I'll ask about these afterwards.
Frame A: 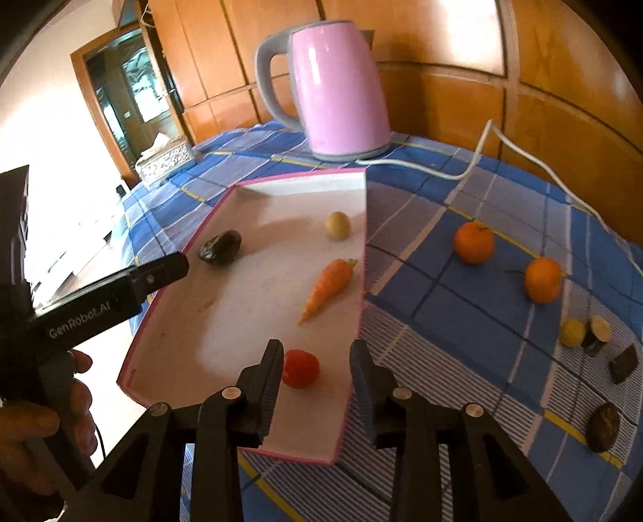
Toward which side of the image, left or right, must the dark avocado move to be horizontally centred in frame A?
Right.
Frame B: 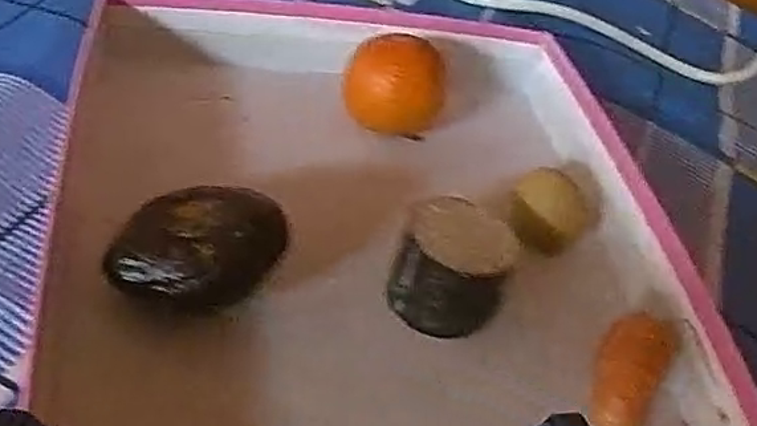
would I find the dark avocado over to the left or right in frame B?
Left.
